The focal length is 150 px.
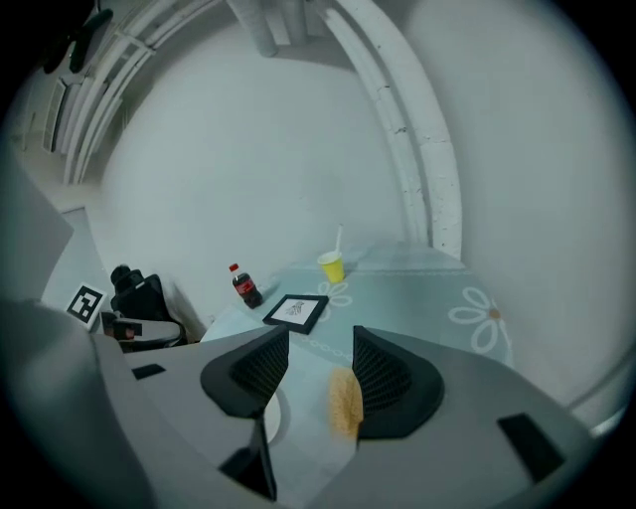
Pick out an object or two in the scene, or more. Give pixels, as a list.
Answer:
- sponge (344,402)

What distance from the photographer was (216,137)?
69.1cm

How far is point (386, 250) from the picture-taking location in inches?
20.23

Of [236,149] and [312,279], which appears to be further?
[236,149]

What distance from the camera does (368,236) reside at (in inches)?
33.73

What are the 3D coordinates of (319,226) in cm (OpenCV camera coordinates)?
(0.2, -16.8, 86.1)

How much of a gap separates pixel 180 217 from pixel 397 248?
1.416m

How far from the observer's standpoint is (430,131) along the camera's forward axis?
25.0 centimetres

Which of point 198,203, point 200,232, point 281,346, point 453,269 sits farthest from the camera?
point 200,232

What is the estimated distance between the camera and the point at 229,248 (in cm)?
95.2

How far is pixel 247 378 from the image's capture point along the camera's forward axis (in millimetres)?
55

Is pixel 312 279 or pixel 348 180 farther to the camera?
pixel 348 180

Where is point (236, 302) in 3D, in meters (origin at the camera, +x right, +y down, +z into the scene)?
(-0.346, 0.198, 0.566)

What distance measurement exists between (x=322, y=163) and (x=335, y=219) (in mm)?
316

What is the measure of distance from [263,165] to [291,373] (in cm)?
93.4

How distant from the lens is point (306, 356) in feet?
0.825

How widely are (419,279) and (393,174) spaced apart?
0.673 metres

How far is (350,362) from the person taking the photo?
21.2 cm
